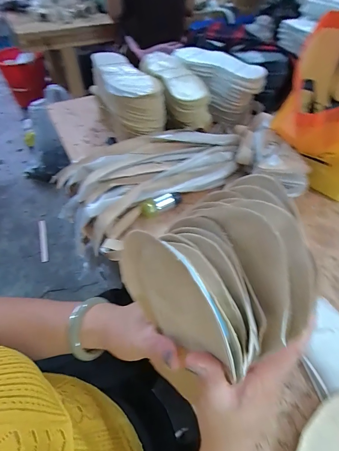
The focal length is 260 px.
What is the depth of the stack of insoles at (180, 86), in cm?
65.1
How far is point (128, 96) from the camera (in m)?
0.578
